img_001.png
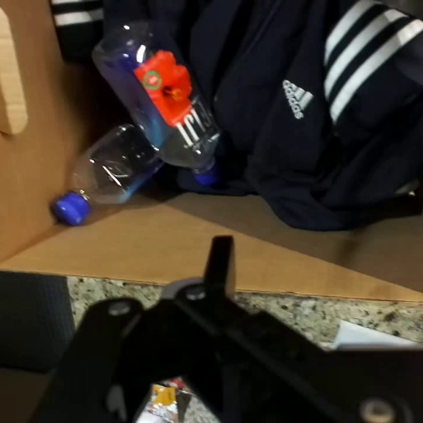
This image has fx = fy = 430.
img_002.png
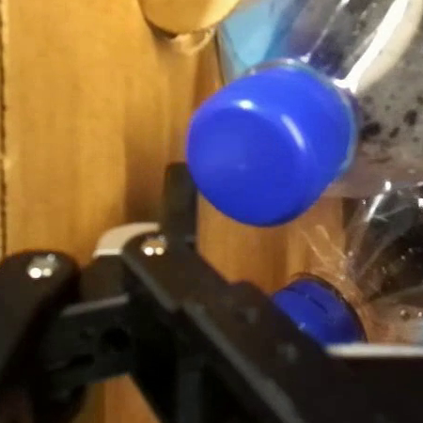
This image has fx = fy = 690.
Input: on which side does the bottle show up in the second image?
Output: Right
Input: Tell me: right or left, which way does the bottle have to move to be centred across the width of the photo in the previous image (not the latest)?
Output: Right
